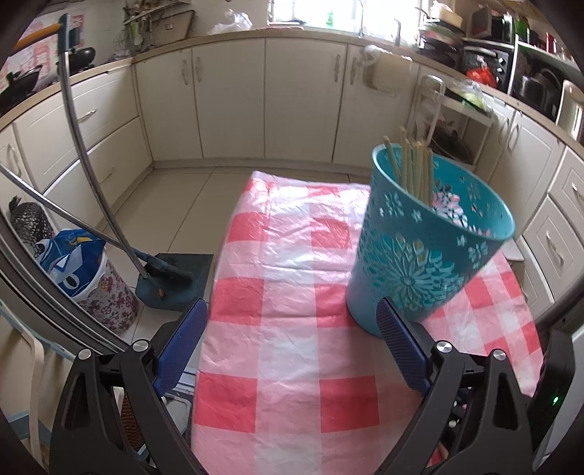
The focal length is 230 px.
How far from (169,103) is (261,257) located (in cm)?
116.3

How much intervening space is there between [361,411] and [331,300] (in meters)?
0.125

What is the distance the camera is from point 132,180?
103.5 centimetres

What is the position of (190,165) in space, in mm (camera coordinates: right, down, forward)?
(-609, -441, 1227)

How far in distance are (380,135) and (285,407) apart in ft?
3.947

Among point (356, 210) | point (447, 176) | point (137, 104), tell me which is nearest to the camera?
point (447, 176)

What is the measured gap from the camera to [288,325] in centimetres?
21.7

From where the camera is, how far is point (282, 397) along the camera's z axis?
0.164 metres

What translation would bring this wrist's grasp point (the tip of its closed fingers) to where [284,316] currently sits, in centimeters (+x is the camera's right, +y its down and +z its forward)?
(-0.6, 4.6, 9.2)

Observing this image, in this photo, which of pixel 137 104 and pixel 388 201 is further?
pixel 137 104

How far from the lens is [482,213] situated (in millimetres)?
152

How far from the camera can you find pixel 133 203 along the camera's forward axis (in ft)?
3.350

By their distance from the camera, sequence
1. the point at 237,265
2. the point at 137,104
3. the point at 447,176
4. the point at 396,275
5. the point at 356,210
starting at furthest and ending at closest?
1. the point at 137,104
2. the point at 356,210
3. the point at 237,265
4. the point at 447,176
5. the point at 396,275

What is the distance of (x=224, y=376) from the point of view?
172 mm

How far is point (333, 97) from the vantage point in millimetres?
909

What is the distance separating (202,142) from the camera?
111.7 centimetres

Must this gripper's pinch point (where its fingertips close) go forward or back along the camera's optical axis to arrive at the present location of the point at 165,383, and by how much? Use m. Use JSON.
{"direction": "back", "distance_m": 0.070}

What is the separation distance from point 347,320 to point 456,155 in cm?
109.1

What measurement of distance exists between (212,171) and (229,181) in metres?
0.171

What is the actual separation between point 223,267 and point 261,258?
4.7 centimetres

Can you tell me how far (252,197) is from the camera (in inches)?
13.78

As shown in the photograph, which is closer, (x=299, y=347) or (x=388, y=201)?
(x=388, y=201)

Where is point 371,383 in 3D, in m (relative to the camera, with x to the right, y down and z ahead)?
(0.078, 0.141, 0.174)

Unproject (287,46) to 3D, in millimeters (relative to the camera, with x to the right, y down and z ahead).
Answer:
(-13, -853, 737)

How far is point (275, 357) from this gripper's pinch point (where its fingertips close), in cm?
10.0

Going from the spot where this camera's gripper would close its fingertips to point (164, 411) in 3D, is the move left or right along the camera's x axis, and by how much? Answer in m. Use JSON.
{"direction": "left", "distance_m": 0.035}

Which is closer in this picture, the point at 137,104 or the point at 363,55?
the point at 363,55
